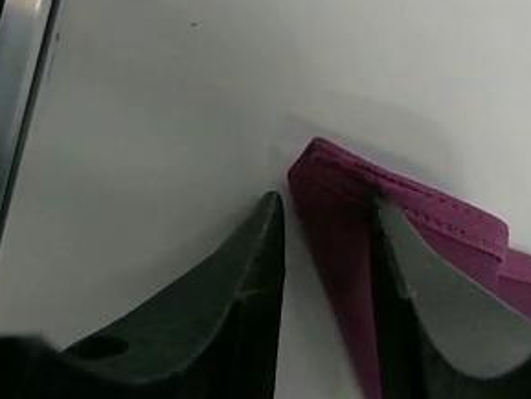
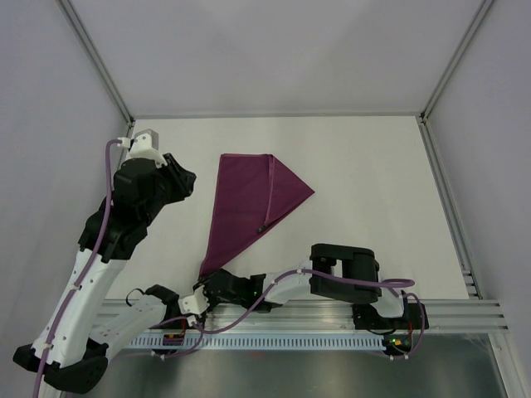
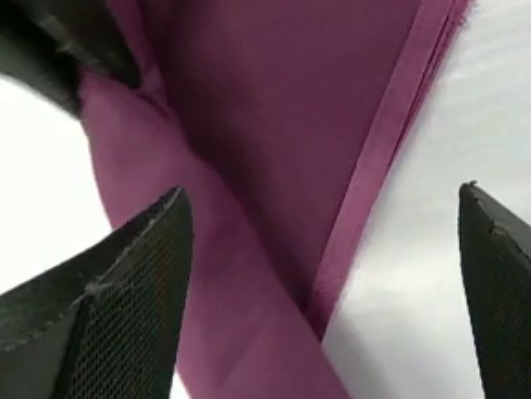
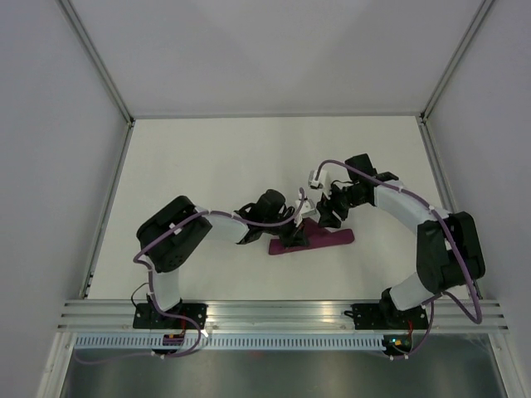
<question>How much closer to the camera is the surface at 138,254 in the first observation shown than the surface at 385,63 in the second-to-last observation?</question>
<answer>6 centimetres</answer>
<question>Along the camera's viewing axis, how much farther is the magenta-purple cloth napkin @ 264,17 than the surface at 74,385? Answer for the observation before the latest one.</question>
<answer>12 centimetres</answer>
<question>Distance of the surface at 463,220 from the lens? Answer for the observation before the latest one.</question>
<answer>14 centimetres</answer>
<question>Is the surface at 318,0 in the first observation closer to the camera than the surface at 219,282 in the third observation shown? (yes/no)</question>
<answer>Yes</answer>
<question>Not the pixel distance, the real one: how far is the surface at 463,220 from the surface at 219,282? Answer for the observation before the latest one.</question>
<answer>9 centimetres</answer>
